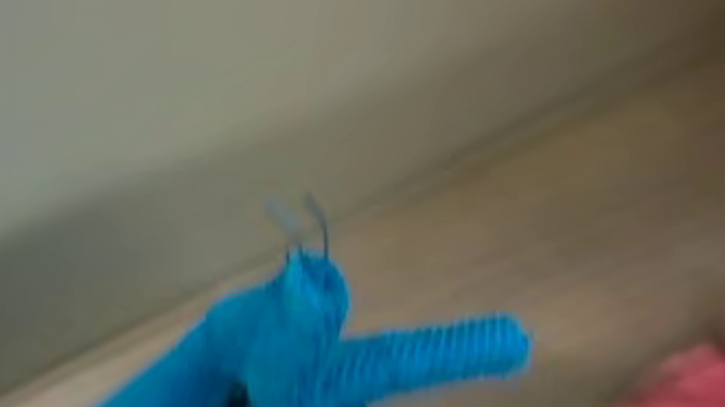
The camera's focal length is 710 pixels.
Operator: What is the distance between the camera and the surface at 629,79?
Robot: 61.3 cm.
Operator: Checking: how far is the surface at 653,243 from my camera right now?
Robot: 54.2 cm.
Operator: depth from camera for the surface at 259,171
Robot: 52.4 cm.
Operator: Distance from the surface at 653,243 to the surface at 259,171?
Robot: 29.4 cm.
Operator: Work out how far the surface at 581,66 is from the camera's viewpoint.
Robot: 57.9 cm.
